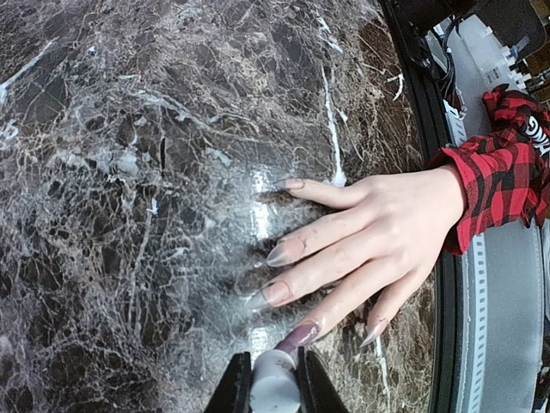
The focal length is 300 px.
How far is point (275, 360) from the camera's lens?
0.082 metres

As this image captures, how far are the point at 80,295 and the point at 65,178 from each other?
0.055 m

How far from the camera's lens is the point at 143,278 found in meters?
0.127

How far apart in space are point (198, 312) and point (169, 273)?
2.4cm

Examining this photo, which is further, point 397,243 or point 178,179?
point 397,243

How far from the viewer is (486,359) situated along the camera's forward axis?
25.7 centimetres

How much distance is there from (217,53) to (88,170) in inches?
4.36

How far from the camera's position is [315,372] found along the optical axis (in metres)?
0.074

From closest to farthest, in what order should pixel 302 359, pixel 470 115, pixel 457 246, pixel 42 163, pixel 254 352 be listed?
pixel 302 359, pixel 42 163, pixel 254 352, pixel 457 246, pixel 470 115

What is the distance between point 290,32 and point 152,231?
0.614ft

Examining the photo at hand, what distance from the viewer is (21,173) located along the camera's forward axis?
0.107 meters

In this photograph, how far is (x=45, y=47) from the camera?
0.395 ft

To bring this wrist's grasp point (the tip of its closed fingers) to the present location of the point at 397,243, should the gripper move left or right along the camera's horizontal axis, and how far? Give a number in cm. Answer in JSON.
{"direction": "right", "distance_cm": 7.6}

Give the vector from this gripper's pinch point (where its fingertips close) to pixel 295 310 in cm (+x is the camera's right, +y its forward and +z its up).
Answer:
(1.3, 6.8, -0.4)

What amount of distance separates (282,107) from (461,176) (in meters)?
0.155

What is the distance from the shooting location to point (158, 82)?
151mm

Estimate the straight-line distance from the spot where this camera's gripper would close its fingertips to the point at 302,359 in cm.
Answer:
1.4

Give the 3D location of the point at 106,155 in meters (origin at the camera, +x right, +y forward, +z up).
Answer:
(-0.080, 0.130, 0.026)

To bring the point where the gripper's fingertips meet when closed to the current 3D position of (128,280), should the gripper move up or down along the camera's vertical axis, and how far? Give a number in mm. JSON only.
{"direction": "up", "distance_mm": 20}

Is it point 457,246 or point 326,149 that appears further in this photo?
point 457,246

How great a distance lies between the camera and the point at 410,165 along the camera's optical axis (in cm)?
24.3

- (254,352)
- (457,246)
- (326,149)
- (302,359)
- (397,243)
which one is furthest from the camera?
(457,246)

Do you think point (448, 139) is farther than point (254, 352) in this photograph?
Yes

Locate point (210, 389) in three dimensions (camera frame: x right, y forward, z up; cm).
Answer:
(-2.9, 12.8, -9.2)

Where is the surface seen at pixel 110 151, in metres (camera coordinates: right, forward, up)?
(-0.079, 0.132, 0.028)

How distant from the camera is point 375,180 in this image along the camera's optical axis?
0.609 ft

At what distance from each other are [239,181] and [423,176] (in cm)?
13.8
